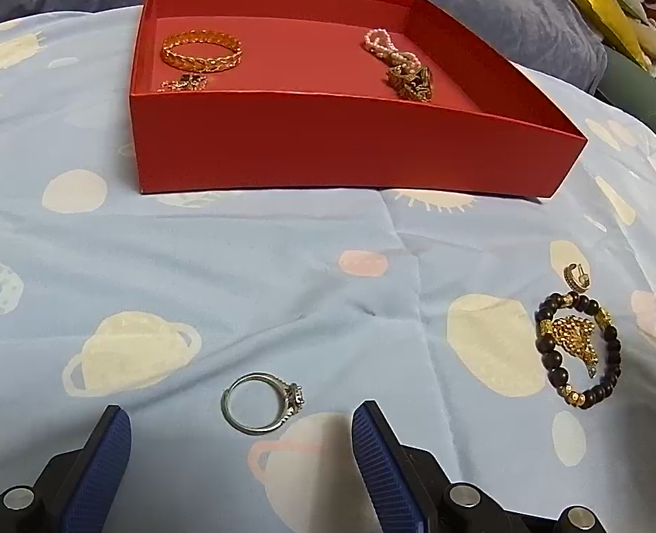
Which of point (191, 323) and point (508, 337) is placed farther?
point (508, 337)

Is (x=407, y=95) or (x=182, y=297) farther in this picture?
(x=407, y=95)

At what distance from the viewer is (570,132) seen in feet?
0.736

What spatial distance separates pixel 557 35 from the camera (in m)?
0.896

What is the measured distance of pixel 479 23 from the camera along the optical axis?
0.825m

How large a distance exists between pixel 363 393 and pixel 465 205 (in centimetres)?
12.6

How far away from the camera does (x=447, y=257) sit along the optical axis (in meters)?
0.190

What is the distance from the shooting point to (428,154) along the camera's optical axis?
19.4 cm

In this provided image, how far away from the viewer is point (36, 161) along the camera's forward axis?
16.7 cm

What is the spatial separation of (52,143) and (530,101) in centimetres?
29.0

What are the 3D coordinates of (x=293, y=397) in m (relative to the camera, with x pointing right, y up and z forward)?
(-0.010, -0.041, 0.129)

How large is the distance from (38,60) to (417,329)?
0.299m

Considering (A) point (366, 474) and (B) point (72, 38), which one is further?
(B) point (72, 38)

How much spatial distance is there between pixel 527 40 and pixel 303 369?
108.5 cm

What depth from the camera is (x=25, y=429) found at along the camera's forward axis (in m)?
0.096

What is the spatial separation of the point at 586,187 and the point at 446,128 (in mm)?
181

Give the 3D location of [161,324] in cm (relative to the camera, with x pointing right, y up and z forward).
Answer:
(-5.5, -1.9, 13.3)

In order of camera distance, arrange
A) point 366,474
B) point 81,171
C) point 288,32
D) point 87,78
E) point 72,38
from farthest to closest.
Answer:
point 288,32
point 72,38
point 87,78
point 81,171
point 366,474

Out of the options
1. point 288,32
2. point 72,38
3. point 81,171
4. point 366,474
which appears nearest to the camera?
point 366,474

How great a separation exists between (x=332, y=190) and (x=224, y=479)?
0.134 meters

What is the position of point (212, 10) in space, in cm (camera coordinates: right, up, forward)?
(-8.7, 22.3, 31.2)

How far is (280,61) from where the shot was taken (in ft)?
0.916

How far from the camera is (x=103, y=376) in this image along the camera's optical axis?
0.378 feet
